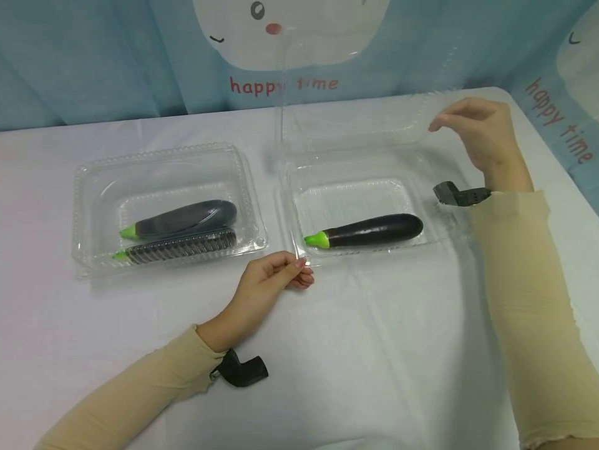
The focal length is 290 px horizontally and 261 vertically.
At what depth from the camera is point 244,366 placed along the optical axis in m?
0.32

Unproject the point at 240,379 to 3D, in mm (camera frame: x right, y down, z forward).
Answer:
(-65, 187, 312)

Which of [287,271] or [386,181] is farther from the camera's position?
[386,181]

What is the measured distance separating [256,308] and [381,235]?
8.33 inches

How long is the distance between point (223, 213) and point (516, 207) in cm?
34.9

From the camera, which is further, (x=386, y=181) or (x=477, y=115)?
(x=386, y=181)

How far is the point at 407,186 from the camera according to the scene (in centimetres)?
47.9

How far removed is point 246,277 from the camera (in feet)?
1.06

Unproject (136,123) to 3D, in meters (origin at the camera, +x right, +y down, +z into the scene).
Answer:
(-0.288, -0.199, 0.486)

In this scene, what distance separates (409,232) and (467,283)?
0.11m

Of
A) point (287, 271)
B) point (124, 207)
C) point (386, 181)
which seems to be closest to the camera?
point (287, 271)

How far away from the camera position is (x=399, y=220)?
1.363ft

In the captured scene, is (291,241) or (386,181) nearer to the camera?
(291,241)

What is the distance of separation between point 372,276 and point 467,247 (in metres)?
0.15

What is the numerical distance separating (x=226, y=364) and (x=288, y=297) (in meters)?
0.12

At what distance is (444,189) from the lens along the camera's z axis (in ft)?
1.37

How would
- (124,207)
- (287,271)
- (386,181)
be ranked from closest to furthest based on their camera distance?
(287,271)
(124,207)
(386,181)

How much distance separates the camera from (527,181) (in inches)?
15.04

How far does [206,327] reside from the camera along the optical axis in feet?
0.97

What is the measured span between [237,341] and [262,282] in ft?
0.24

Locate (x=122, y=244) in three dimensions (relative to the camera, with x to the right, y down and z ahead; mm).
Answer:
(-243, 30, 375)

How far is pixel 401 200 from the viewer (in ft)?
1.55

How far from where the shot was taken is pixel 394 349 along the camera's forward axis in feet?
1.24
